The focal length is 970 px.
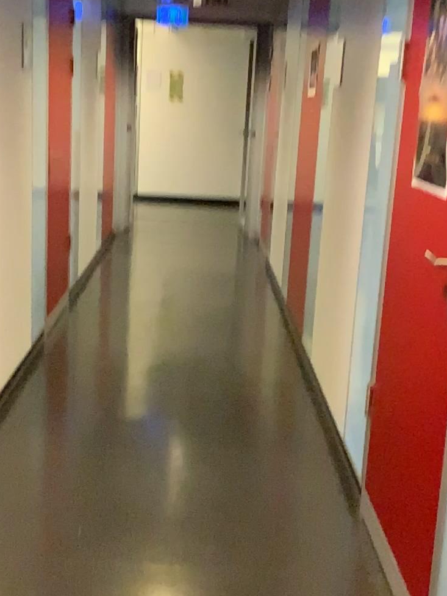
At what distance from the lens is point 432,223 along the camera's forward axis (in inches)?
112

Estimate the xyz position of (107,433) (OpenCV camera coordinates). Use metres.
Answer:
(-0.50, 0.59, 4.20)

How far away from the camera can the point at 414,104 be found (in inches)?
119

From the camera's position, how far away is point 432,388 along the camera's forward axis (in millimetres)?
2739

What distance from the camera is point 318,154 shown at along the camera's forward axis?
480 cm

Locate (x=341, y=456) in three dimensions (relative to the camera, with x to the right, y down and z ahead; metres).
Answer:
(0.48, 0.65, 3.96)

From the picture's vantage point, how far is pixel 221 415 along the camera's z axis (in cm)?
452

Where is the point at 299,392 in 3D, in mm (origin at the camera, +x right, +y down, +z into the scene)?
(371, 461, 4749)

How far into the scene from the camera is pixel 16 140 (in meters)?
4.27

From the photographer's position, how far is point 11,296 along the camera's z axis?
4.36 meters

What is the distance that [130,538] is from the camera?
10.6ft

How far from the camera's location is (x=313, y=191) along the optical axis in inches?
190
